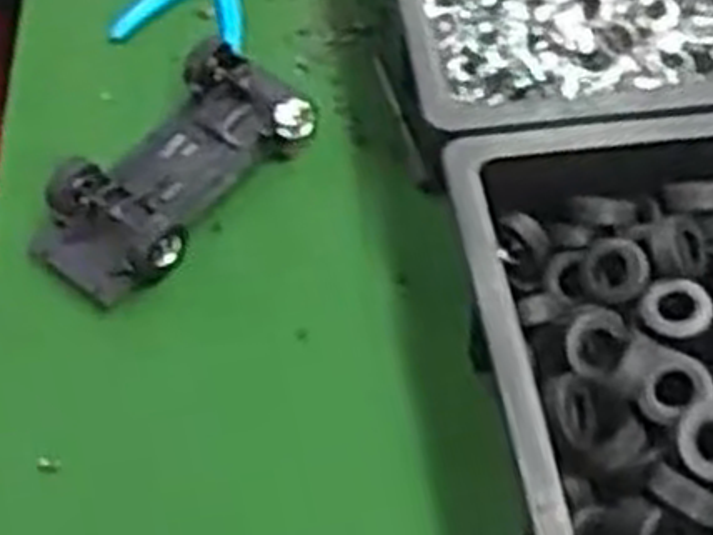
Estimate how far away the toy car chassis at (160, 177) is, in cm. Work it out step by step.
Endpoints: (55, 277), (269, 74)
Real span ~ 18.4 cm
Span in pixels = sqrt((269 - 55)**2 + (277 - 74)**2) = 295 px
Focal length ~ 1280 px
Distance from the camera = focal length * real span / span in pixels = 1280 * 18.4 / 295 = 79.8 cm
